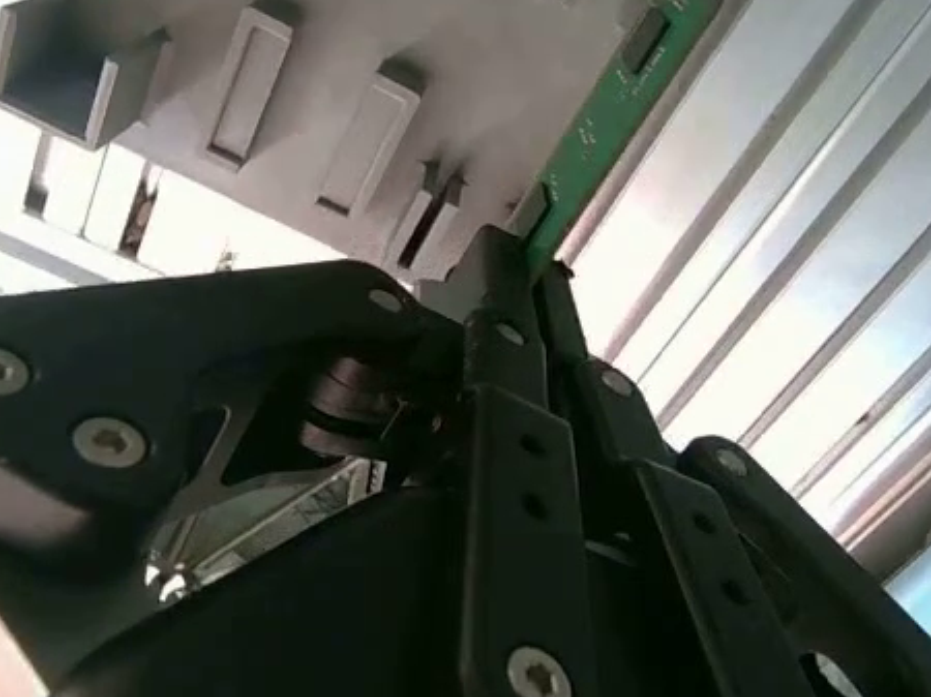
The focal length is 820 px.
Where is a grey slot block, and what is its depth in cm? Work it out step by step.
Pixel: (253, 61)
Edges: (215, 163), (270, 16)
Size in the image = √((270 - 215)² + (163 - 16)²) = 157 px
True size ≈ 5.6 cm
Distance = focal length · true size / size in the image = 820 · 5.6 / 157 = 29.2 cm
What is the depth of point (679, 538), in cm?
9.1
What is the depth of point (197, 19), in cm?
28.1
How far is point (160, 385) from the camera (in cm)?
8.3
